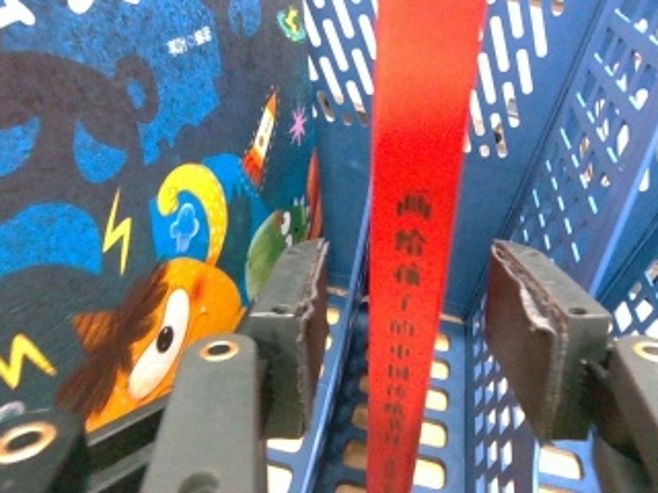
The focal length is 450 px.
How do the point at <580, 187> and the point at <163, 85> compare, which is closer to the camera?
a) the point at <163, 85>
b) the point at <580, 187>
a)
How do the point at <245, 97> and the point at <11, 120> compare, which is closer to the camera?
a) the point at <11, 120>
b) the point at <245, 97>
a)
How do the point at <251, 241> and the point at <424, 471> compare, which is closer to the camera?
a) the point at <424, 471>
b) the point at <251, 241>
b)
